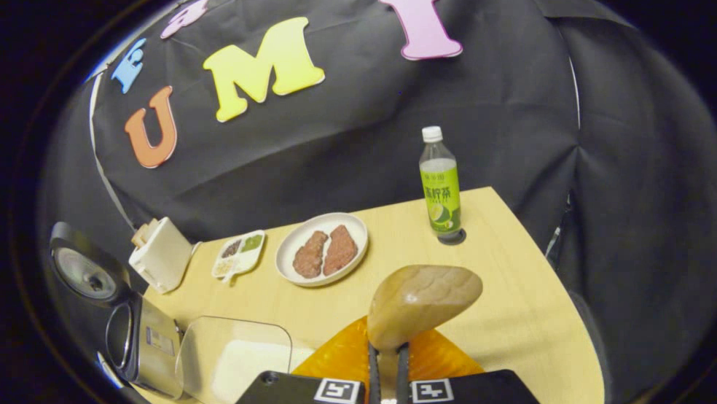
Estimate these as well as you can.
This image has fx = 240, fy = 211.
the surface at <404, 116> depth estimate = 0.572 m.
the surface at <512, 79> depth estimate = 0.454 m.
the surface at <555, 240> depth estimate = 0.692 m.
